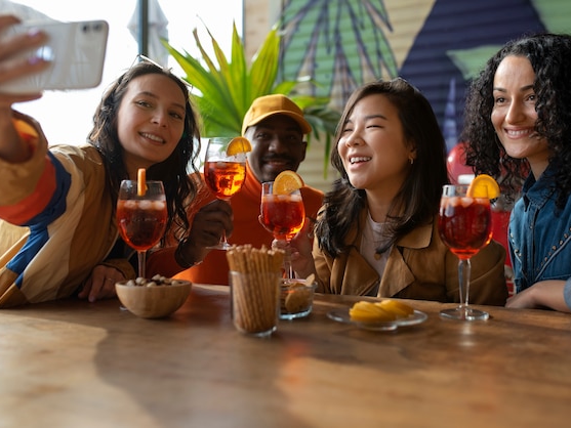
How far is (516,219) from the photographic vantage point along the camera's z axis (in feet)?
6.61

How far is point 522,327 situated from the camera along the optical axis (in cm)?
130

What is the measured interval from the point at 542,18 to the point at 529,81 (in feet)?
9.35

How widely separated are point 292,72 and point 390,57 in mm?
921

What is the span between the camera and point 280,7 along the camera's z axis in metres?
5.29

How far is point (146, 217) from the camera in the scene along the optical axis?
1.51m

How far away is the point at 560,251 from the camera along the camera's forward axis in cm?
174

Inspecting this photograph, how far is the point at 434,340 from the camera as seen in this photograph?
1161mm

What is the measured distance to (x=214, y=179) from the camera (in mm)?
2146

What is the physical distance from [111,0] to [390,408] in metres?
3.60

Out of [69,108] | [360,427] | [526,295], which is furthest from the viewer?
[69,108]

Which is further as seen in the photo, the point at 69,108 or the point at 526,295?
the point at 69,108

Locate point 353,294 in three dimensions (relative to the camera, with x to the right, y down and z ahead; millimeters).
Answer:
(247, 293, 2062)

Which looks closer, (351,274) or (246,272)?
(246,272)

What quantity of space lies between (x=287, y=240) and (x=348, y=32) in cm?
356

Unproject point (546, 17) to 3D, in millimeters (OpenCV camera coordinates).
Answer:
(1985, -1491, 4278)

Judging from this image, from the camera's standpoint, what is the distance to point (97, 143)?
2086 mm

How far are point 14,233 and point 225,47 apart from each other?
2821 mm

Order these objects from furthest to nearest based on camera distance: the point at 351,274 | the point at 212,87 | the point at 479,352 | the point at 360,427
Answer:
the point at 212,87, the point at 351,274, the point at 479,352, the point at 360,427

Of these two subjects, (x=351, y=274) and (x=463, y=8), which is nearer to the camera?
(x=351, y=274)

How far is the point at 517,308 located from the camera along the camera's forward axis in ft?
5.09

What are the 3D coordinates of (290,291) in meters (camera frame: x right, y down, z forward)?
(0.01, 0.19, 1.39)

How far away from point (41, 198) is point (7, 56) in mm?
449
